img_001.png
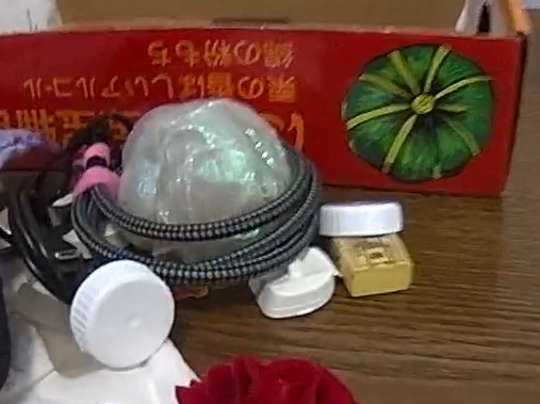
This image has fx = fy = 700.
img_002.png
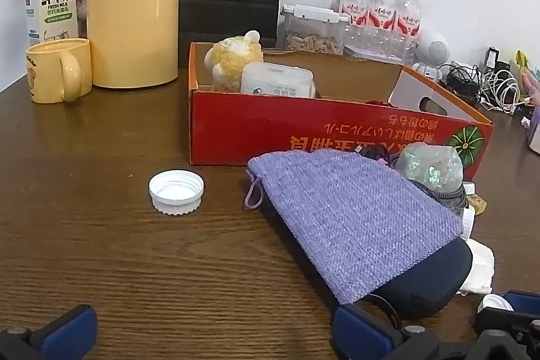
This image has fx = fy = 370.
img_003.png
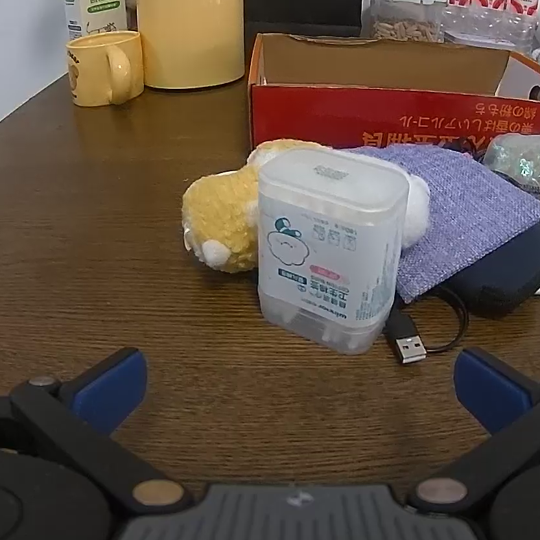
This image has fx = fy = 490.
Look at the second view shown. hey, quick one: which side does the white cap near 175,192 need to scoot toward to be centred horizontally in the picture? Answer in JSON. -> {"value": "right"}
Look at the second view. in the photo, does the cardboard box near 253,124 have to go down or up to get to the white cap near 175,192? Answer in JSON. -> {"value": "down"}
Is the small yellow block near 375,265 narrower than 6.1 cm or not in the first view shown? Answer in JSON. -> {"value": true}
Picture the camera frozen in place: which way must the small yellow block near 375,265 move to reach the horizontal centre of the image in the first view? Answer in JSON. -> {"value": "left"}
